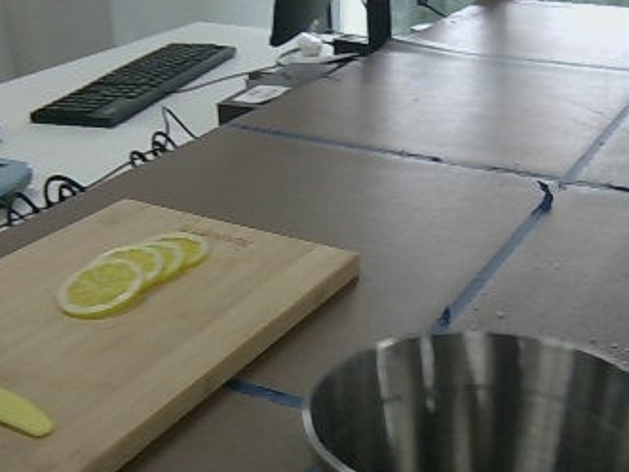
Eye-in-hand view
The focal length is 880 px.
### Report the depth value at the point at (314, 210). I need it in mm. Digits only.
810

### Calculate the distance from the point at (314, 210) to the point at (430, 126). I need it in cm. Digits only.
26.7

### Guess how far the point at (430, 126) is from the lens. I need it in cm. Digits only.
101.7

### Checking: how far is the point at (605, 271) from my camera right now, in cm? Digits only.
66.2

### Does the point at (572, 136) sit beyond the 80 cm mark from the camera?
yes

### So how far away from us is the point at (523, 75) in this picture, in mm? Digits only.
1197

